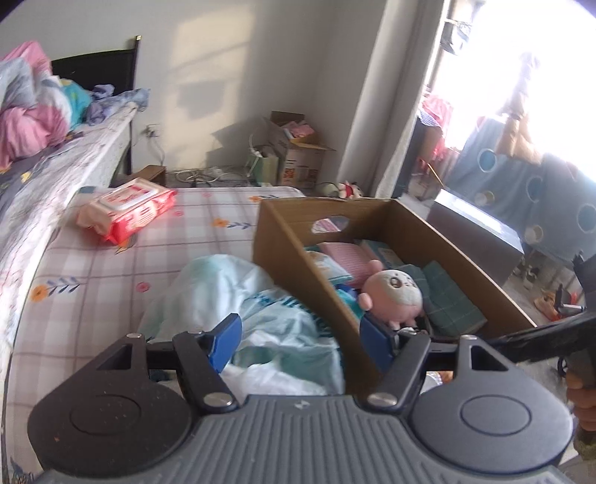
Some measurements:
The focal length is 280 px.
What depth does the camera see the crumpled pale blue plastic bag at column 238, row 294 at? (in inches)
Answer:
The camera is 10.0 inches from the crumpled pale blue plastic bag at column 238, row 294.
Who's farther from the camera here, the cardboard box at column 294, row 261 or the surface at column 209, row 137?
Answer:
The surface at column 209, row 137 lies farther out.
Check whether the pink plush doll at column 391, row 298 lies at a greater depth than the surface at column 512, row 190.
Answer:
no
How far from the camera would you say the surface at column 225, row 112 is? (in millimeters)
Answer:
Somewhere near 1771 millimeters.
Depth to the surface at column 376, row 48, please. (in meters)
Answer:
Maybe 1.284 meters.
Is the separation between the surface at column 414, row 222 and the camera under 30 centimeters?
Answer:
no
